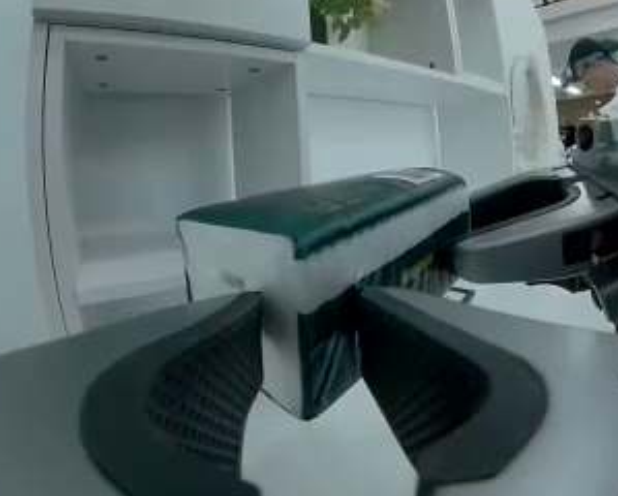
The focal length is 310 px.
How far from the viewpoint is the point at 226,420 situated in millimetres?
95

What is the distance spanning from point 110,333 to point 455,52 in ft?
2.355

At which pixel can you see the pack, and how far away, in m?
(329, 215), 0.101 m

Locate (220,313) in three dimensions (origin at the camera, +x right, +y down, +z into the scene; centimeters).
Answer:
(-2.5, 1.9, 9.1)

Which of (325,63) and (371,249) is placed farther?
(325,63)

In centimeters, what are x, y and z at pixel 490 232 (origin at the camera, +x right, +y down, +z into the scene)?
(9.8, -0.4, 15.9)

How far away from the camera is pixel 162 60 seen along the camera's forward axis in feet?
0.938

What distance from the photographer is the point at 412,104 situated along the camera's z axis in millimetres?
827

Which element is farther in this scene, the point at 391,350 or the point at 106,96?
the point at 106,96

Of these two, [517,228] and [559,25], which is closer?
[517,228]

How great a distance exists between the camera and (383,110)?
0.764 m

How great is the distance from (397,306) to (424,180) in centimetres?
6.4

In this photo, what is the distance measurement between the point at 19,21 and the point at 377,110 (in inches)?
30.73

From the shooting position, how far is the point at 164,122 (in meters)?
0.465

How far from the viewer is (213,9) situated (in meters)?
0.245

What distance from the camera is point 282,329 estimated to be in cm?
10.5

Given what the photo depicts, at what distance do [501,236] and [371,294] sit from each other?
9.7 cm

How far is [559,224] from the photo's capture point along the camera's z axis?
13.9cm
